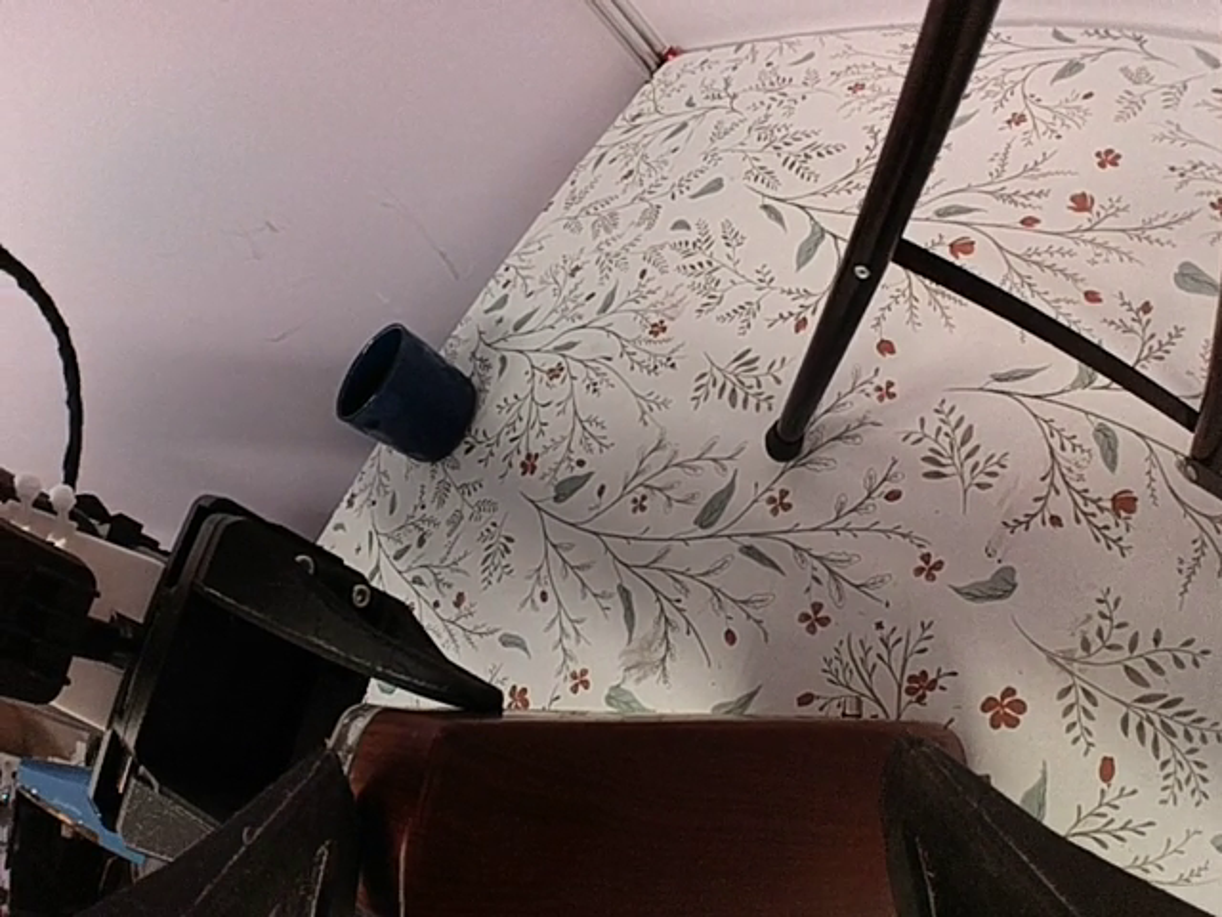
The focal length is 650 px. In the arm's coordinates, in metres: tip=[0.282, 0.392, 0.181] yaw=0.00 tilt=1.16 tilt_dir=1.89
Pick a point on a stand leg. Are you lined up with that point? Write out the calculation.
Stand leg: pixel (930, 125)
Where the gripper would land if lowered vertically: (703, 796)
Offset right in the image ≈ 0.086 m
Offset up in the image ≈ 0.112 m
Image right, in the arm's axes = (cos(yaw), sin(yaw)) = (cos(0.00), sin(0.00)) = (1.000, 0.000)
Image up, in the arm's axes = (-sin(yaw), cos(yaw)) = (0.000, 1.000)
Move = offset right * image right + offset up * image up = 0.086 * (1.000, 0.000) + 0.112 * (0.000, 1.000) = (0.086, 0.112) m
Goal = tip + move = (0.282, 0.392) + (0.086, 0.112) = (0.368, 0.504) m
Distance to move = sqrt(0.086^2 + 0.112^2) = 0.141 m
Lined up (within 0.02 m)? 0.141 >= 0.02, so no
